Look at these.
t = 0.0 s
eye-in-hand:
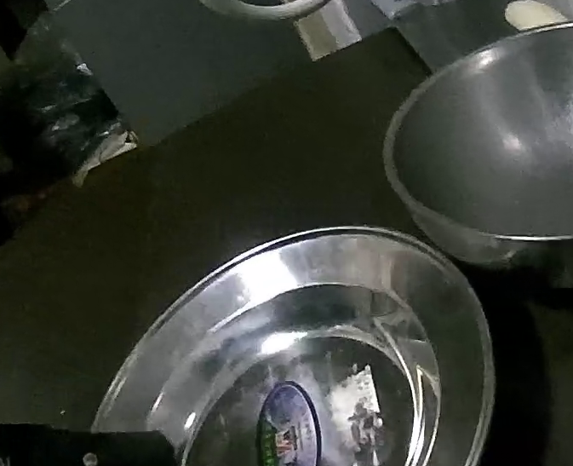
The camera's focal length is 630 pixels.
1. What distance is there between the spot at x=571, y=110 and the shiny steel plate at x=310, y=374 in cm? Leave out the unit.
13.3
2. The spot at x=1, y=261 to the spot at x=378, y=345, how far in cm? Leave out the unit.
38.0
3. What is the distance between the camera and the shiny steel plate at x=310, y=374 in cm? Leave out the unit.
19.9
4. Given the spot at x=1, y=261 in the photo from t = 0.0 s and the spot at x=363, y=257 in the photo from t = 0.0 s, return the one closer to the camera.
spot at x=363, y=257 in the photo from t = 0.0 s
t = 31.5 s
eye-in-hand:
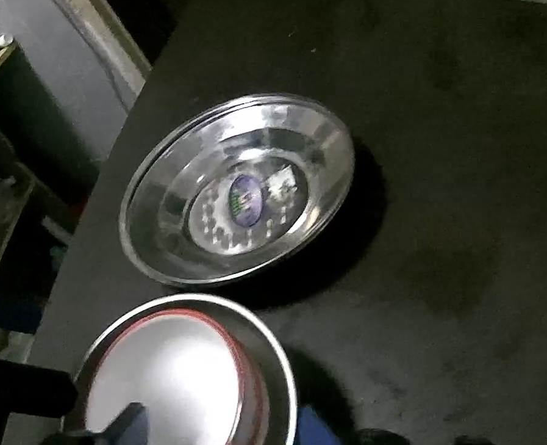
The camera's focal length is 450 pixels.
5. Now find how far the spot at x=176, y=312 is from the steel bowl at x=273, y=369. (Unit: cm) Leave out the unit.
4.8
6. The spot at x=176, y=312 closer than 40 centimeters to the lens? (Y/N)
Y
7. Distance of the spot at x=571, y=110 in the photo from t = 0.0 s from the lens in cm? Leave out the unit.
21.4
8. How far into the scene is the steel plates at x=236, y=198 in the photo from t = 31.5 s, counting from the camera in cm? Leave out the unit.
32.2
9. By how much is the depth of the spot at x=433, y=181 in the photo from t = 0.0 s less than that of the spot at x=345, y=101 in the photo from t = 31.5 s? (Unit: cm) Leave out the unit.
15.2
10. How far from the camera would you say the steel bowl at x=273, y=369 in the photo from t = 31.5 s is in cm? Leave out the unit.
18.3
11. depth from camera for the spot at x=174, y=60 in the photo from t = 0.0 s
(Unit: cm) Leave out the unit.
105.7
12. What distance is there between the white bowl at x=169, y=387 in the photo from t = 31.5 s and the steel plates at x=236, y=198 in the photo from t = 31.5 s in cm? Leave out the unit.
16.9
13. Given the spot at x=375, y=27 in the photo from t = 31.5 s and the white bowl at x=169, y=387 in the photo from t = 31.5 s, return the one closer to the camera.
white bowl at x=169, y=387 in the photo from t = 31.5 s
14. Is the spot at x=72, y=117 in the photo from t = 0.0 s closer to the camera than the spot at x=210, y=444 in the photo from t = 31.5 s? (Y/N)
N
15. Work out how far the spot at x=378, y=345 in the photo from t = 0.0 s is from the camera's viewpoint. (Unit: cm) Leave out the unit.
18.8
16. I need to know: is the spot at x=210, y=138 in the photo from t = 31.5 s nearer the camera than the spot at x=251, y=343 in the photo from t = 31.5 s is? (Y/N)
N
